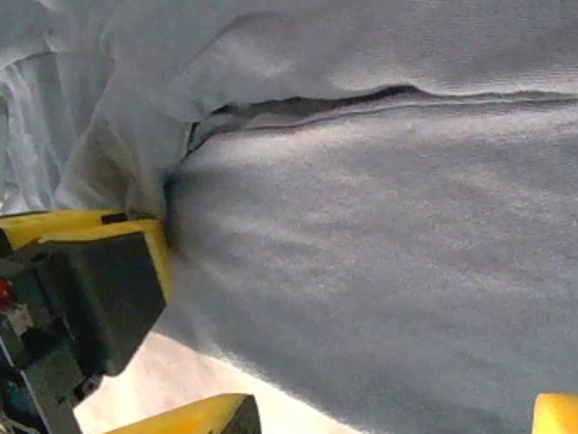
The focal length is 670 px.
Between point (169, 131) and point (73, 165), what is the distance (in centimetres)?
9.0

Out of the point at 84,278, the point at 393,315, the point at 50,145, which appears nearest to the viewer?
the point at 393,315

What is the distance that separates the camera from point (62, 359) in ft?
0.819

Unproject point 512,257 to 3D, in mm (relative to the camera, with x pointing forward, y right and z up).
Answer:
(180, 62, -11)

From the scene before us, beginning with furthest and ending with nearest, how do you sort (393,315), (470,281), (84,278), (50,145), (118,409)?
(118,409) > (50,145) > (84,278) > (393,315) > (470,281)

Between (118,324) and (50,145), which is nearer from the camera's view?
(118,324)

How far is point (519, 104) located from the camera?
16.4 centimetres

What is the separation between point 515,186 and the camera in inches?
6.78

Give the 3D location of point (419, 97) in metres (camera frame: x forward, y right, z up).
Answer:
(0.189, 0.038, 0.034)

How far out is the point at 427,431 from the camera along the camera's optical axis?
228 millimetres

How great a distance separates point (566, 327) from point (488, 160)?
0.050 meters

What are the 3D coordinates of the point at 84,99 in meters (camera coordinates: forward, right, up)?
(0.361, -0.104, 0.061)

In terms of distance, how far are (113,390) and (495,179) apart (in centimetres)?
34.0

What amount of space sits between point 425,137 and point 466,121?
1.6 centimetres

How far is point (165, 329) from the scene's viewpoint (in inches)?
14.27

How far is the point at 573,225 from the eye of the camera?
16.2 centimetres

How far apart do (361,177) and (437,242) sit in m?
0.034

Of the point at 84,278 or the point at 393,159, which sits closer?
the point at 393,159

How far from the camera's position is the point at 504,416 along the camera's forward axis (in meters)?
0.199

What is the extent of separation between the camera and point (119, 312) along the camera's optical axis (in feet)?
0.923

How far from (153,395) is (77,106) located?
167 mm

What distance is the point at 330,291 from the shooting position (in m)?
0.246

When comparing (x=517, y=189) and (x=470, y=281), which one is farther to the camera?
(x=470, y=281)
